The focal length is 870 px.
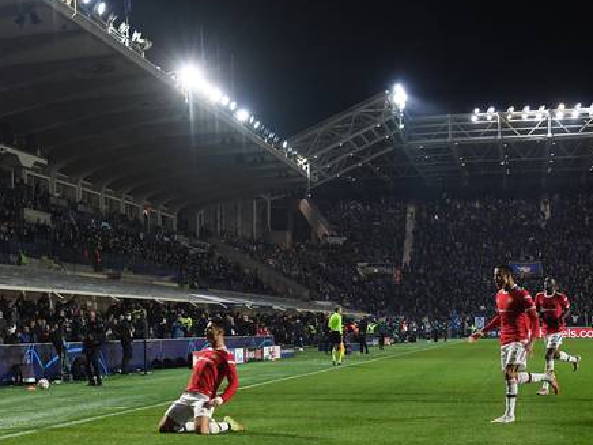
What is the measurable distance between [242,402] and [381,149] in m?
55.0

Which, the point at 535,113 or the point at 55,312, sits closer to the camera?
the point at 55,312

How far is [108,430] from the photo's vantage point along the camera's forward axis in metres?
11.9

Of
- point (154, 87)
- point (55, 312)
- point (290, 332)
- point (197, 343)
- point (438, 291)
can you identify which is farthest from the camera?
point (438, 291)

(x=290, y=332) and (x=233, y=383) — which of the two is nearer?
(x=233, y=383)

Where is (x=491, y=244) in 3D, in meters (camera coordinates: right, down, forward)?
(17.36, 1.94, 77.75)

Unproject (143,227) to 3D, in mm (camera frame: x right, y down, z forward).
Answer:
(-9623, 343, 54650)

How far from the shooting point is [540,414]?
13.1 m

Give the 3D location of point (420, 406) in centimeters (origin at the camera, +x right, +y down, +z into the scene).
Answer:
(210, 310, 1475)

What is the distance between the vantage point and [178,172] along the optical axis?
56.5 m

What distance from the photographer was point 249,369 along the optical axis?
28.8 m

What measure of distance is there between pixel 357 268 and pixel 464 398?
61.4m

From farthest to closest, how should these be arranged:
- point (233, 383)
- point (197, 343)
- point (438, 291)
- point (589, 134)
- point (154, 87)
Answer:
point (438, 291) → point (589, 134) → point (154, 87) → point (197, 343) → point (233, 383)

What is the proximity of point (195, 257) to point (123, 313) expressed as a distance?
23.7 m

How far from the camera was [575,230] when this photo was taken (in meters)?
77.5

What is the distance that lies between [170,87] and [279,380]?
20.0 metres

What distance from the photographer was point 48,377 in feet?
76.7

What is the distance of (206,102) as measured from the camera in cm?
4302

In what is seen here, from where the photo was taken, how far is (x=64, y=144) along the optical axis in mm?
45997

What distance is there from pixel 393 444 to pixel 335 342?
68.1ft

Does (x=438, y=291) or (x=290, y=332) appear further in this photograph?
(x=438, y=291)

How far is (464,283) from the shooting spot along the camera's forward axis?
72.0 metres

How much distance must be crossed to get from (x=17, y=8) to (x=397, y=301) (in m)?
48.8
